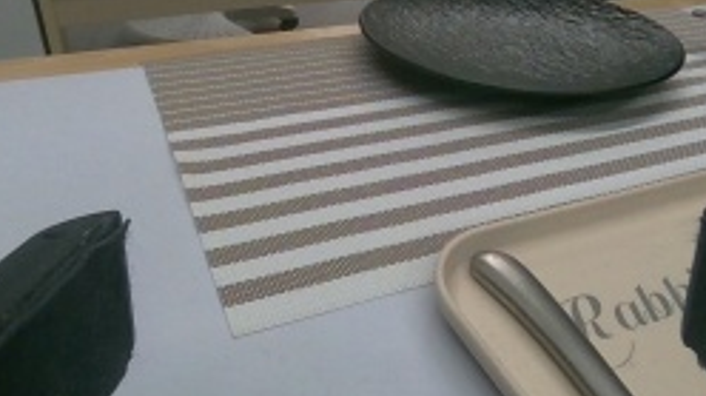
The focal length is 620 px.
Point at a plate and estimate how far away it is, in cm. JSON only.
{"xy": [522, 38], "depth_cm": 42.8}
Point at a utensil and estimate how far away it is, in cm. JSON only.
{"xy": [505, 277], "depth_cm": 22.3}
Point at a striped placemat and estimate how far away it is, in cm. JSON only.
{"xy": [348, 163], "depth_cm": 29.9}
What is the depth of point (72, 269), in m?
0.07
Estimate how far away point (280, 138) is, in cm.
31.9
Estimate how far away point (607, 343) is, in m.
0.20
